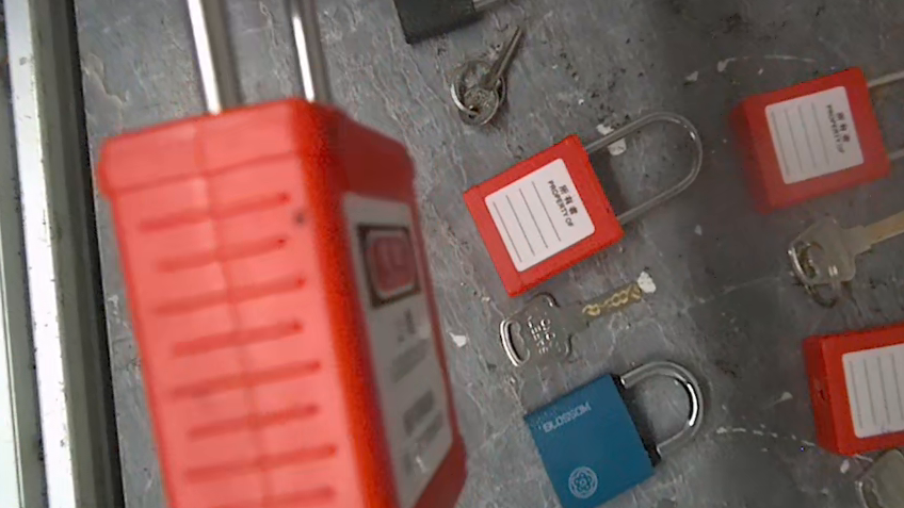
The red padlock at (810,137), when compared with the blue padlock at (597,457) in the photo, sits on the right.
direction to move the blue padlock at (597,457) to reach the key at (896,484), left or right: right
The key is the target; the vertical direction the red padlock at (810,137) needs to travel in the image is down.
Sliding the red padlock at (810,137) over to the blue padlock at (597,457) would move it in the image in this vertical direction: down.
